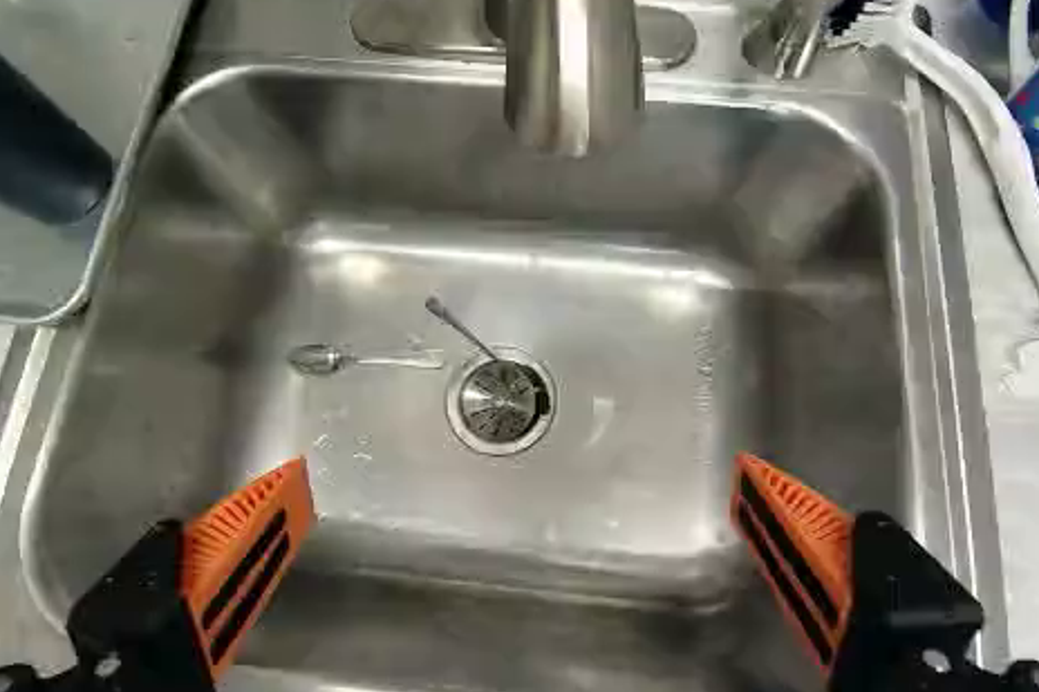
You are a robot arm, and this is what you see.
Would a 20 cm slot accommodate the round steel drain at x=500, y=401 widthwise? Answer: yes
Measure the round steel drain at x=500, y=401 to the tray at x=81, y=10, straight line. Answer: 48.2 cm
